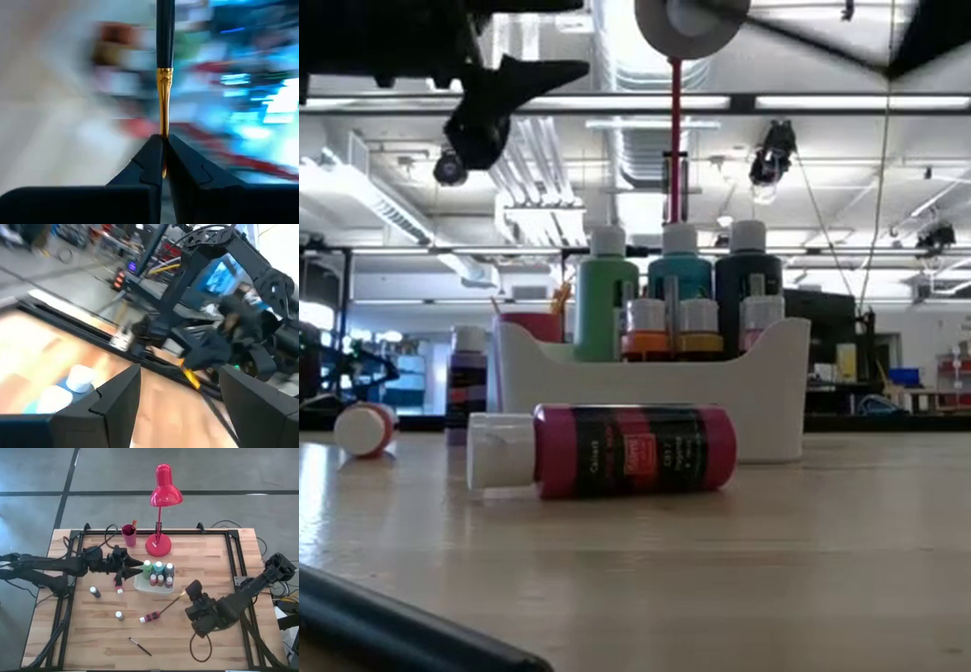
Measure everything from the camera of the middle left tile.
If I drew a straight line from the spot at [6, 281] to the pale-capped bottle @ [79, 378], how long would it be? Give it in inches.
approximately 109.6 in
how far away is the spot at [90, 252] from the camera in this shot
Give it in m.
approximately 5.597 m
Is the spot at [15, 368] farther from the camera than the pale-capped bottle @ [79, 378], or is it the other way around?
the spot at [15, 368]
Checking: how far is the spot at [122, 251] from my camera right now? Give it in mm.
approximately 5597 mm
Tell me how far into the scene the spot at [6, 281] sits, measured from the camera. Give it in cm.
approximately 243.8 cm
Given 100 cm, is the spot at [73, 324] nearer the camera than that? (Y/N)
Y
